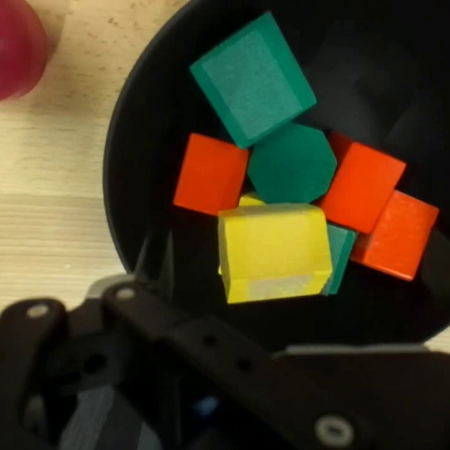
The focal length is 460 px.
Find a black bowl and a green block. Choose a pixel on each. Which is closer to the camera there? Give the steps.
Black bowl: at (414, 64), depth: about 20.8 cm
Green block: at (247, 74), depth: about 18.0 cm
Compare the depths: 18.0 < 20.8
Closer to the camera: green block
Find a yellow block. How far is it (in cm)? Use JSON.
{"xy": [272, 235], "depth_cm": 18.1}
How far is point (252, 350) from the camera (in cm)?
8.6
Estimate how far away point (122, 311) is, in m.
0.105
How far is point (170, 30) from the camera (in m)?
0.156
